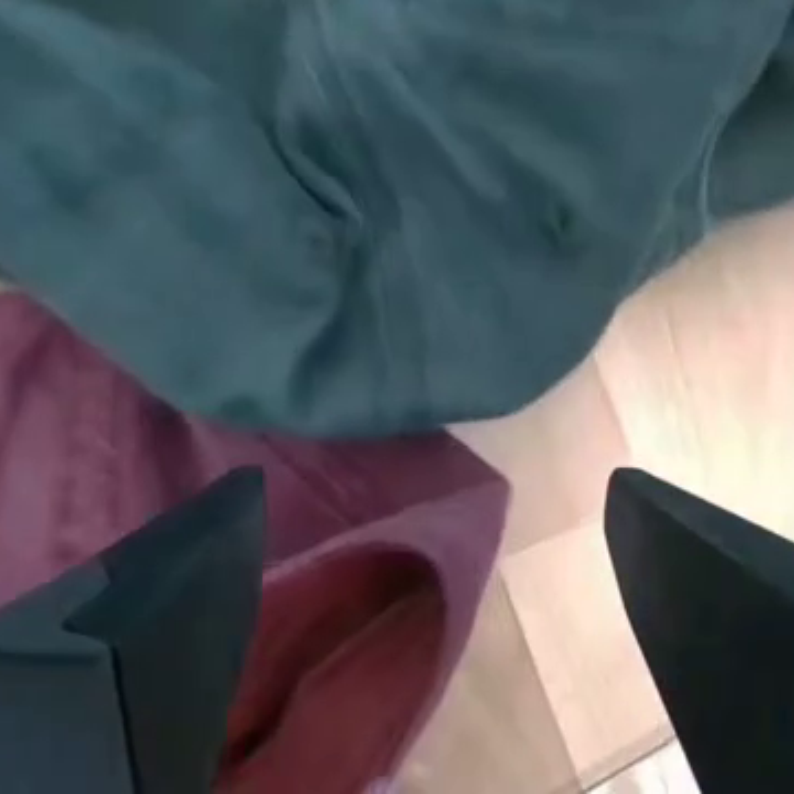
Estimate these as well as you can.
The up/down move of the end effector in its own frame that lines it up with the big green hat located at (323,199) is 4 cm up.
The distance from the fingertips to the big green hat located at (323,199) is 8 cm.
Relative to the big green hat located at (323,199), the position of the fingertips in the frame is lower.
